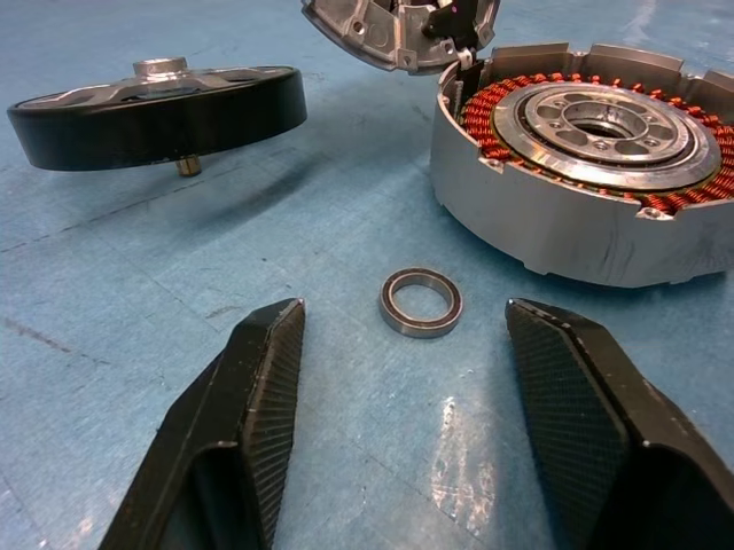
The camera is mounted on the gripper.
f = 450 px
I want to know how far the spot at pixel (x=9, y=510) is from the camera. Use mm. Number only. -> 80
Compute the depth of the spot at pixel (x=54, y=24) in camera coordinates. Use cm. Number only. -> 26.0
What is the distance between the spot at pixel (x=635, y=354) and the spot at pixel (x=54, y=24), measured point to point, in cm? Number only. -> 33.7
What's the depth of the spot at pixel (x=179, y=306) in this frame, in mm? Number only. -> 113
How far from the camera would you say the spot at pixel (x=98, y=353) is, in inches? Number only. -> 4.1
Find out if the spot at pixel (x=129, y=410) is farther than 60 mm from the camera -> yes
